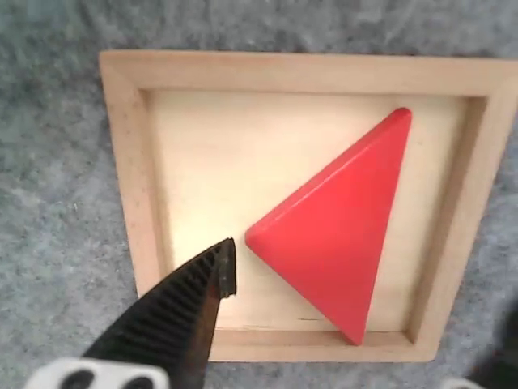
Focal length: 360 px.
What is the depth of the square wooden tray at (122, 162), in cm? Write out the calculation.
Physical span ≈ 12.8 cm
Opposite edges: (122, 204), (482, 212)
Span in pixels = √((482 − 122)² + (212 − 204)²) = 360 px
Depth = focal length × physical span ÷ span in pixels = 360 × 12.8 ÷ 360 = 12.8 cm
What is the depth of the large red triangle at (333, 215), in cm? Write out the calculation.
Physical span ≈ 4.0 cm
Opposite edges: (279, 203), (386, 227)
Span in pixels = √((386 − 279)² + (227 − 203)²) = 110 px
Depth = focal length × physical span ÷ span in pixels = 360 × 4.0 ÷ 110 = 13.1 cm
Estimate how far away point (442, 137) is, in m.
0.13
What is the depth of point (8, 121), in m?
0.12
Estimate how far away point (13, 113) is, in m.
0.12
